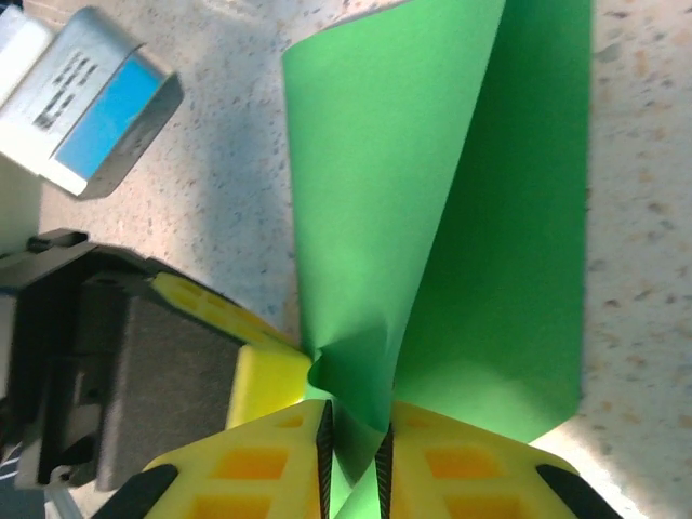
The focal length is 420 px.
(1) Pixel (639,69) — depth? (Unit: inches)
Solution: It's about 3.2in away.
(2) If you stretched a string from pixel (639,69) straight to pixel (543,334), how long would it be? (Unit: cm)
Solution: Around 5.7cm, point to point.
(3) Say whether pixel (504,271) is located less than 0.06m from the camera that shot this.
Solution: nope
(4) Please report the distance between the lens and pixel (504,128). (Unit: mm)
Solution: Roughly 100mm from the viewpoint.
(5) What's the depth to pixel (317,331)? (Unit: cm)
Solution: Approximately 15.3cm.
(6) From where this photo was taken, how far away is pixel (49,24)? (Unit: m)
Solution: I'd estimate 0.096m.
